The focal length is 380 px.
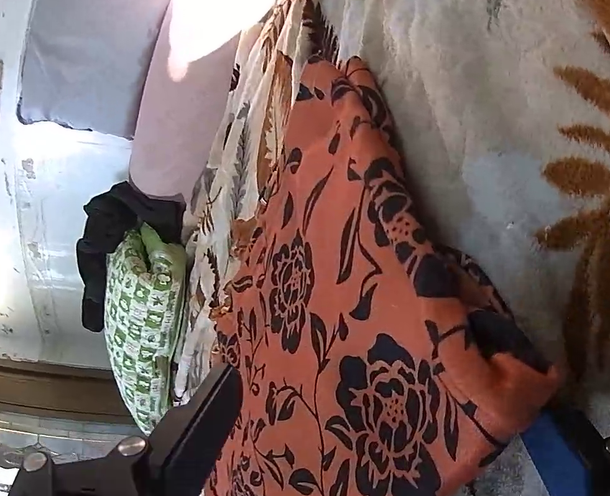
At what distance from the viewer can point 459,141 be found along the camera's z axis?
13.4cm

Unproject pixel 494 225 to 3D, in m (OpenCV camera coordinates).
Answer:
(0.062, -0.008, 0.116)

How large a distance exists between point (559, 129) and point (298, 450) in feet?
0.629

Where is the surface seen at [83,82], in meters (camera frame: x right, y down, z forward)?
(-0.510, -0.363, 0.698)

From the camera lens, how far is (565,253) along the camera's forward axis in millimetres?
90

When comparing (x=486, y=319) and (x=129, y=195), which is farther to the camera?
(x=129, y=195)

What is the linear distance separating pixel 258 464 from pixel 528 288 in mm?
223

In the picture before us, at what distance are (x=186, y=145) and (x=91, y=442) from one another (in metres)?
1.159

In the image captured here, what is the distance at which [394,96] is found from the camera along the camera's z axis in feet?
0.618

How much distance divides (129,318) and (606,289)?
0.822m

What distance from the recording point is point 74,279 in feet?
3.920

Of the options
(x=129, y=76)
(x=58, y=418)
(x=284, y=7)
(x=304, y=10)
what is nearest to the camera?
(x=304, y=10)

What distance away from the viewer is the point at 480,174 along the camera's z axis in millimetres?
123

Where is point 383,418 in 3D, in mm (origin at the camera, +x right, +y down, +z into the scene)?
(27, 61, 126)

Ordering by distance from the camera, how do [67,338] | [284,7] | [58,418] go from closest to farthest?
1. [284,7]
2. [58,418]
3. [67,338]

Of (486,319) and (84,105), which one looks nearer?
(486,319)

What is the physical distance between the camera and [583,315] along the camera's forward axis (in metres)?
0.083

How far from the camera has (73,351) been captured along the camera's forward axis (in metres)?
1.346

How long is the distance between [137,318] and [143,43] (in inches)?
22.09

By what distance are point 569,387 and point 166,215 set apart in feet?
2.540

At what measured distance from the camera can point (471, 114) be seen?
130mm

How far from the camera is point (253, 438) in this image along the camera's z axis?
251 mm

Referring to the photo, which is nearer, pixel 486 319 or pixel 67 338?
pixel 486 319
